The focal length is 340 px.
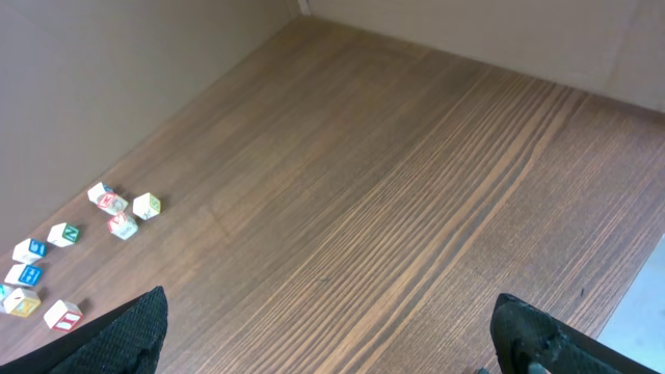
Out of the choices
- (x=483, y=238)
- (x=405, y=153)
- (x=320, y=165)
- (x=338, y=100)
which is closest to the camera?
(x=483, y=238)

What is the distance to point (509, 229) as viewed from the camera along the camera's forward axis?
0.395 meters

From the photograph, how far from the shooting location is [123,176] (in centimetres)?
67.4

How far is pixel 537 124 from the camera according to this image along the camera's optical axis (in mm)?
464

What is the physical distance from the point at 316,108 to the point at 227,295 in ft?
1.150

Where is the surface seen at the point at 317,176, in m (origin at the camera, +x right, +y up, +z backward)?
(-0.018, 0.016, -0.524)

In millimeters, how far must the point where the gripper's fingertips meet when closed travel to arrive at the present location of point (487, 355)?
315

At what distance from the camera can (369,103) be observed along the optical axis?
58.2cm

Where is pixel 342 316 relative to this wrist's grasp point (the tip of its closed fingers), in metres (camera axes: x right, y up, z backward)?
(0.016, -0.117, -0.300)

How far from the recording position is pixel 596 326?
32.0cm

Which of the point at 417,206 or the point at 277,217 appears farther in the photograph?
the point at 277,217

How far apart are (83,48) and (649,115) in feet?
2.829

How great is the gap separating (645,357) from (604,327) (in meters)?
0.033

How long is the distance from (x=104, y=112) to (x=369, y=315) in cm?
62.3

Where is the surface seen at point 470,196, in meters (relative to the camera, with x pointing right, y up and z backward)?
(0.181, -0.013, -0.432)

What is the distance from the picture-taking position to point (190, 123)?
0.708 meters

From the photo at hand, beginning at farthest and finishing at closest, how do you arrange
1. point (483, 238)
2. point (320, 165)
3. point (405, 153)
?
1. point (320, 165)
2. point (405, 153)
3. point (483, 238)

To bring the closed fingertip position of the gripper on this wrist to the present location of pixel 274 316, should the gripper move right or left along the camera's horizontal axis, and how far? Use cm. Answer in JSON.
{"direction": "left", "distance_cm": 6.7}

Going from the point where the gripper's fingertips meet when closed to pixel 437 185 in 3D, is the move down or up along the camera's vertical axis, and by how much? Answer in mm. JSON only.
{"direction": "up", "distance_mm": 36}

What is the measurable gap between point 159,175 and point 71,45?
10.13 inches

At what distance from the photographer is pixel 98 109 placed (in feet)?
2.097

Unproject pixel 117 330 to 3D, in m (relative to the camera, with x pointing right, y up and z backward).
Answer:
(-0.047, -0.032, -0.074)

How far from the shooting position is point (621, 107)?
442 millimetres

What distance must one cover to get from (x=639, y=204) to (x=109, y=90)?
83.2 cm

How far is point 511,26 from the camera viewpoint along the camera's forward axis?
496mm

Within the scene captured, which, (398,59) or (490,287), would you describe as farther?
(398,59)

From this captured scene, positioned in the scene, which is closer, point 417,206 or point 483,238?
point 483,238
